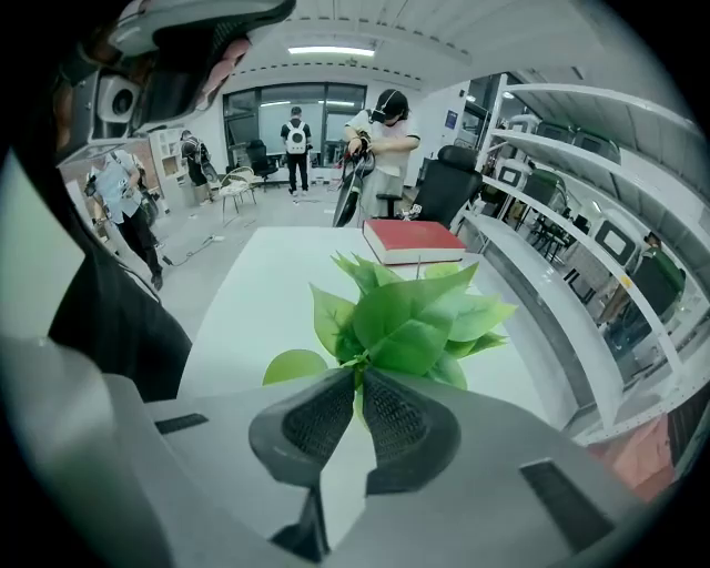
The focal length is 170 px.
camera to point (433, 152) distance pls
About 328 centimeters.
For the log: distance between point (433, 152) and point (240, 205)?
About 453 centimeters.
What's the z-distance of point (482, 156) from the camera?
About 102 centimeters.
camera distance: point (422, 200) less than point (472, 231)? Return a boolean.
True
